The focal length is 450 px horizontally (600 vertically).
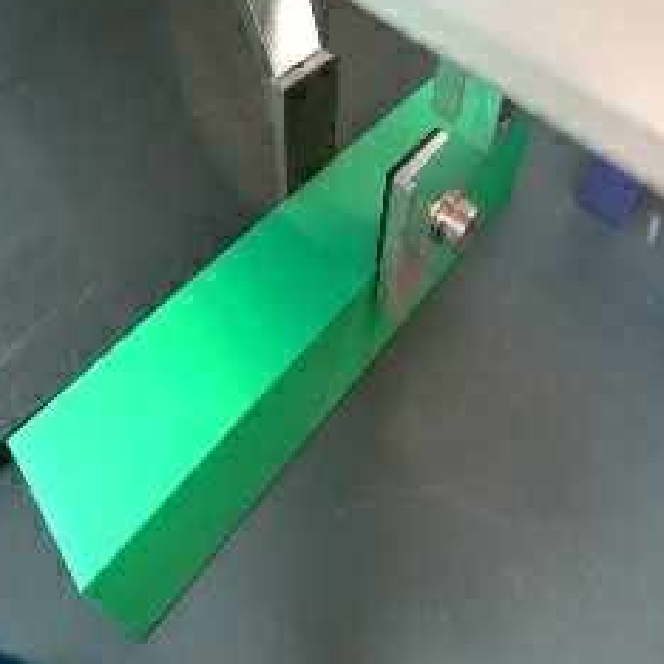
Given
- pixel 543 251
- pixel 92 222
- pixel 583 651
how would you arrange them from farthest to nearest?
pixel 543 251, pixel 92 222, pixel 583 651

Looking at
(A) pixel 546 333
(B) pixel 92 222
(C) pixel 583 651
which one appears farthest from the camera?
(A) pixel 546 333

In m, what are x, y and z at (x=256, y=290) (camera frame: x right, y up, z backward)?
(-0.024, 0.010, -0.140)

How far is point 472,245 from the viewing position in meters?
0.191

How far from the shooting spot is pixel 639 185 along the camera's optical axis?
18.3 cm

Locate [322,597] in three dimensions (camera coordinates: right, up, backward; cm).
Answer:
(-0.3, -5.5, -12.3)

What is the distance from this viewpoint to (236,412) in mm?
121

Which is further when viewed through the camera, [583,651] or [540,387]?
[540,387]

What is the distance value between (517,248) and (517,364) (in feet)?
0.155

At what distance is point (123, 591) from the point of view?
0.112 metres

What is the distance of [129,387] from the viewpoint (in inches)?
4.78

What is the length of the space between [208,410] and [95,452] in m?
0.029

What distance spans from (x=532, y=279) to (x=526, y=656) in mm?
107

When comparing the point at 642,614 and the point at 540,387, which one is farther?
the point at 540,387

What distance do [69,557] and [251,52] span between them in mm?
152

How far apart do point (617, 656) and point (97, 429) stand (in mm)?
143

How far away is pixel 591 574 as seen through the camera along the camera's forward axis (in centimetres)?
12.6

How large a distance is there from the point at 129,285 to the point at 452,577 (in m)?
0.127

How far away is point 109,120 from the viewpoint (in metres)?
0.151

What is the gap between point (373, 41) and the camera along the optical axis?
8.57 inches

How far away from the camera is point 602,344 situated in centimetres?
16.6

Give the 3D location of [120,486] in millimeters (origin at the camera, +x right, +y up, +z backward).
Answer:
(-53, -29, -109)

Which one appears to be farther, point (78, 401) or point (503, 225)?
point (503, 225)
